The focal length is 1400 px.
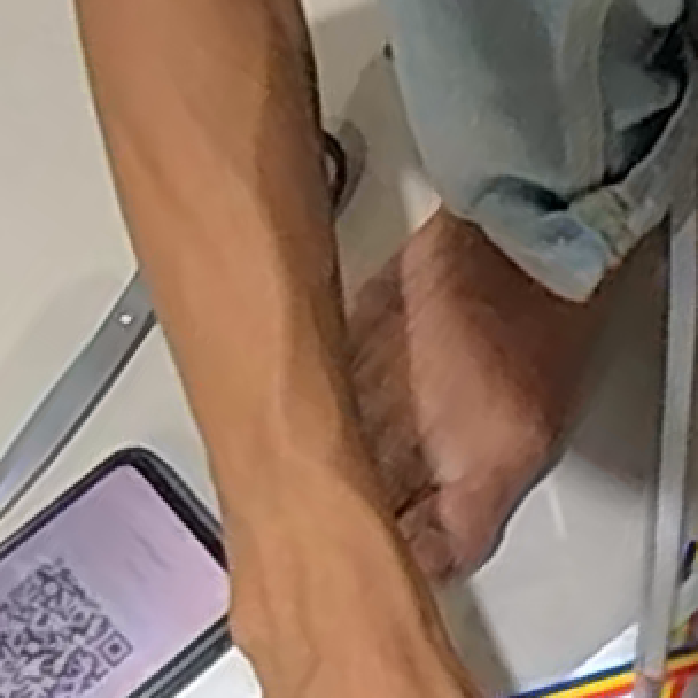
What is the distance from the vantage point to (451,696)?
0.35 metres

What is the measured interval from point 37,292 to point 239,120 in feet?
0.61

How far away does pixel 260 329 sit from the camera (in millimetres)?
380

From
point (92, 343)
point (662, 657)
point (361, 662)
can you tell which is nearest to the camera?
point (361, 662)

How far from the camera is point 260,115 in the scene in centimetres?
39.5

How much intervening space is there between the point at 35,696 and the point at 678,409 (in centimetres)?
25.0

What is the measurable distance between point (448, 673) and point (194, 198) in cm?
14.7

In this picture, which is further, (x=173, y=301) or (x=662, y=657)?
(x=662, y=657)

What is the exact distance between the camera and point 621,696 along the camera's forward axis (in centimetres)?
46.8

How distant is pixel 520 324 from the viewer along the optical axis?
1.626ft

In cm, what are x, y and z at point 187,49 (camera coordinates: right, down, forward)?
(-4.5, -8.3, 39.1)

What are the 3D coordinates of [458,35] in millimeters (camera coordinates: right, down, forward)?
(20, -58, 264)

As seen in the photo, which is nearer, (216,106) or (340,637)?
(340,637)

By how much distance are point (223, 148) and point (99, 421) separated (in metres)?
0.17

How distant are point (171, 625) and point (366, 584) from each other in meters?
0.14

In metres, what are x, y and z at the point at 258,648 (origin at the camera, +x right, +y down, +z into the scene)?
(-0.024, 0.080, 0.368)

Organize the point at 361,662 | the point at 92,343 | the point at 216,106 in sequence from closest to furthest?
the point at 361,662
the point at 216,106
the point at 92,343

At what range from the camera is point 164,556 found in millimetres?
490

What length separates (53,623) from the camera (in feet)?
1.59

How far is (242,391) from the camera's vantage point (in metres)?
0.38

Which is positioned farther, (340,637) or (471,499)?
(471,499)

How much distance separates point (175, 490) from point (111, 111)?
0.15 metres

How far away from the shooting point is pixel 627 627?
478mm
